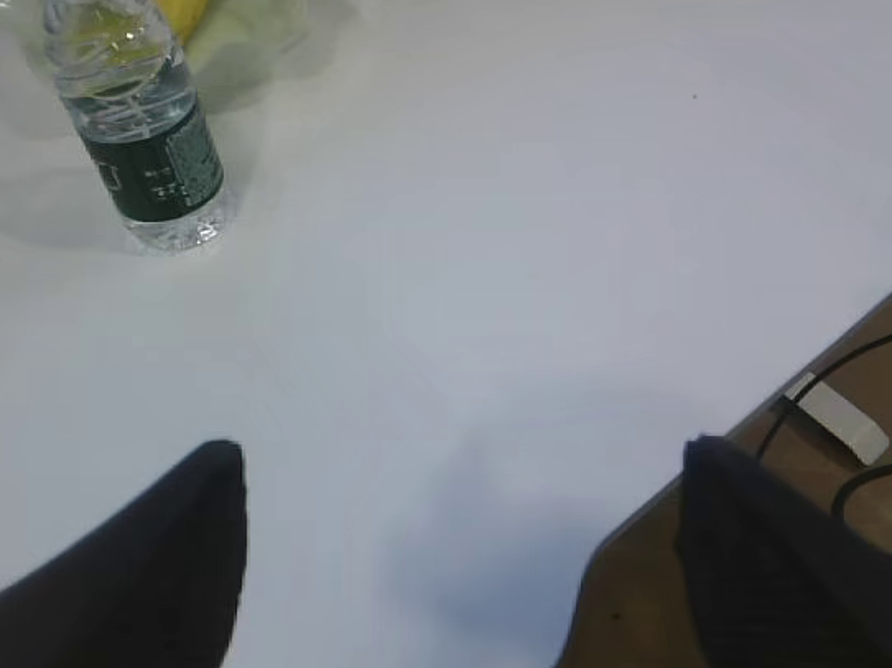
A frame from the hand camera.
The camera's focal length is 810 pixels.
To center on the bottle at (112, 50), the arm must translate left.
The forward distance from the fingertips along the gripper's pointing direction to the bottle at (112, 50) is 26.6 centimeters.
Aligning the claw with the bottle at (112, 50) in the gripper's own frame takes 15.0 centimeters left and 4.0 centimeters up.
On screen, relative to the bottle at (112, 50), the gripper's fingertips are lower.
